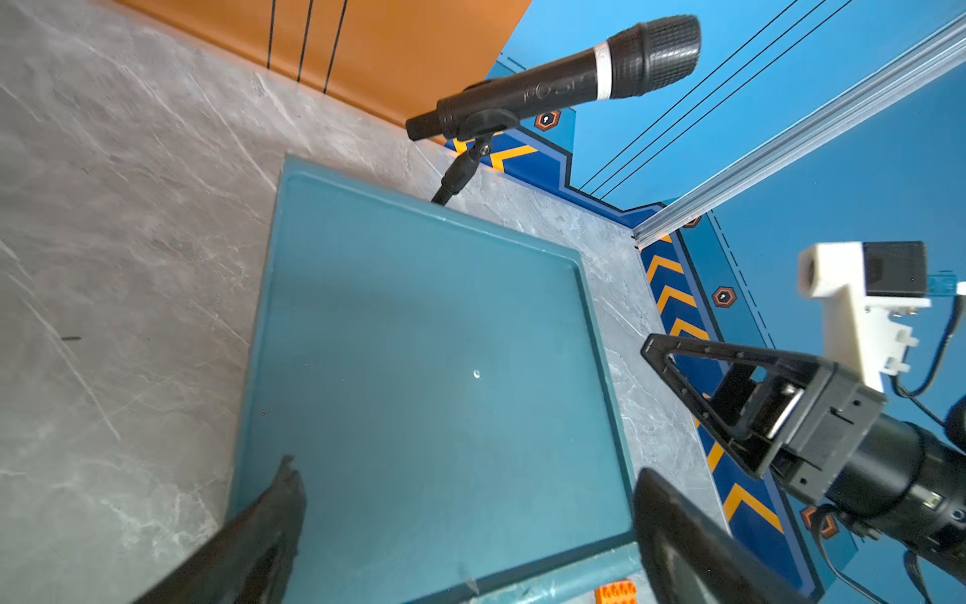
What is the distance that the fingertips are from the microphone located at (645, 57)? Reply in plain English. I estimate 280 millimetres.
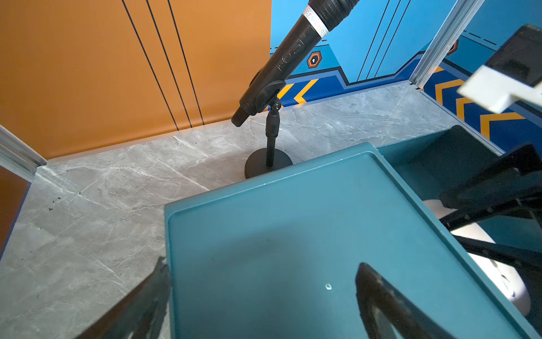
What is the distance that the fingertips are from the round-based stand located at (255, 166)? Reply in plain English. I estimate 342 millimetres.
